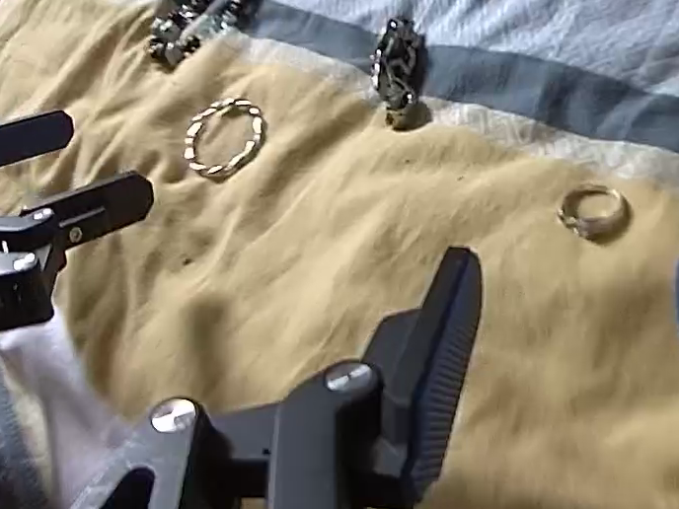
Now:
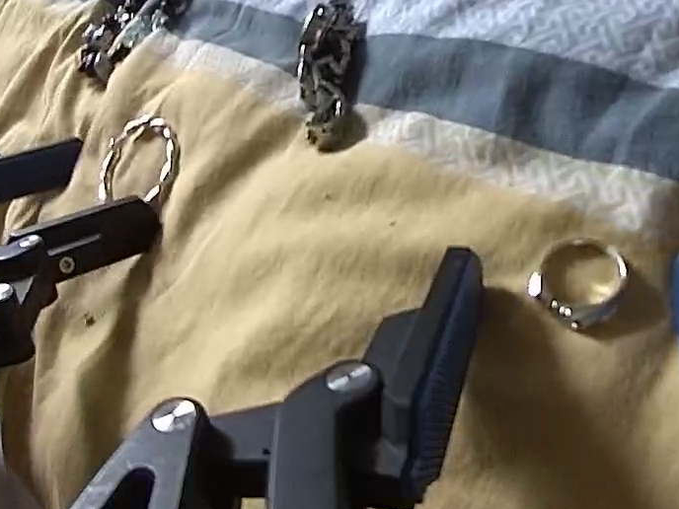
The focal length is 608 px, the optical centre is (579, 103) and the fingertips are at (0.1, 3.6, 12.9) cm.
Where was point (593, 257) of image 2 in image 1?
[599, 195]
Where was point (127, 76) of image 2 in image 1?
[204, 64]
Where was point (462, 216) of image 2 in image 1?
[510, 174]
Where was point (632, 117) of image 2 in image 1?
[631, 112]
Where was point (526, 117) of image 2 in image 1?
[557, 110]
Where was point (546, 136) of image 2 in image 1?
[571, 123]
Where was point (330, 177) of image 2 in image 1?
[408, 147]
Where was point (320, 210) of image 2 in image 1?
[401, 170]
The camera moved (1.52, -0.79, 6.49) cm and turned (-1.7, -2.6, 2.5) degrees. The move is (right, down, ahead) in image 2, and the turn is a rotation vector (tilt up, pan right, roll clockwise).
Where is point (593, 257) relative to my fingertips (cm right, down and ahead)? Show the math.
In image 1: (599, 195)
Lens distortion: small
Without the rotation = (599, 195) rotated by (1.7, 2.6, -2.5) degrees = (630, 175)
Parallax in y = 175 - 257 = -82 px
Pixels from centre = 175 - 103 = 72 px
Depth = (focal length · move down - pixels from centre · move ahead) / parallax = (608 · (-0.79) - 72 · 6.49) / (-82) = (-480.32 - 467.28) / (-82) = -947.6 / (-82) = 11.6 cm
Right of the camera = (x - centre x) · depth / focal length = (593 - 579) · 11.6 / 608 = 0.3 cm
Down from the camera = (y - centre y) · depth / focal length = (257 - 103) · 11.6 / 608 = 2.9 cm
Offset = (right, down, depth) - fingertips = (0.3, 2.9, 11.6) - (0.1, 3.6, 12.9) = (0.2, -0.7, -1.3) cm
Between the fingers? maybe
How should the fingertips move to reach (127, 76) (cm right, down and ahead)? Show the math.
In image 1: (204, 64)
Lens distortion: too large to triangulate
Estimated depth ≈ 20.4 cm
Right of the camera ≈ -19.0 cm
Down from the camera ≈ -1.2 cm
Offset = (right, down, depth) - fingertips = (-19.0, -1.2, 20.4) - (0.1, 3.6, 12.9) = (-19.1, -4.8, 7.5) cm
Between the fingers? no
